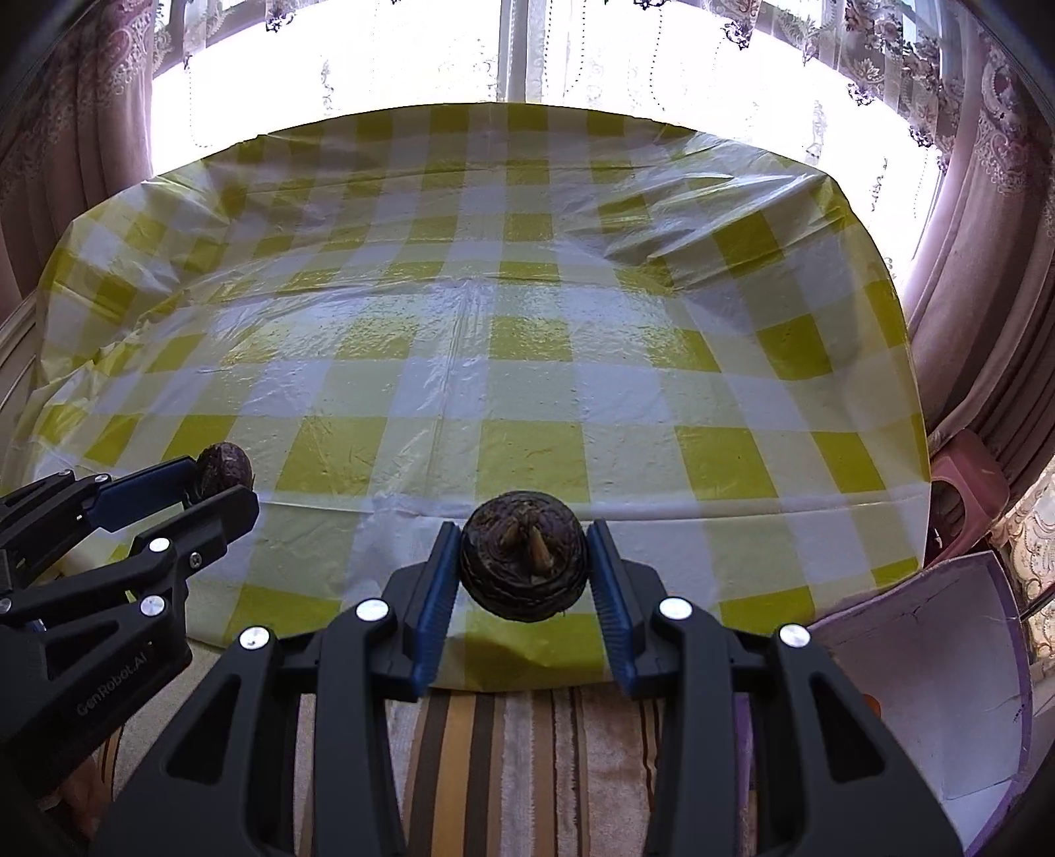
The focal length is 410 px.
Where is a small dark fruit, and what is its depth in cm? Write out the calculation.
Pixel: (525, 566)
Endpoints: (461, 556), (586, 556)
Size in pixels = 586 − 461 = 125 px
Real size ≈ 3.5 cm
Depth = focal length × real size / size in pixels = 410 × 3.5 / 125 = 11.5 cm
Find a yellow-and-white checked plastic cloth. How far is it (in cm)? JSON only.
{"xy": [426, 310], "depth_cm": 31.2}
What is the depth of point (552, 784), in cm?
11.3
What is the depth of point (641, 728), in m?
0.144
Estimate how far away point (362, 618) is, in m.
0.074
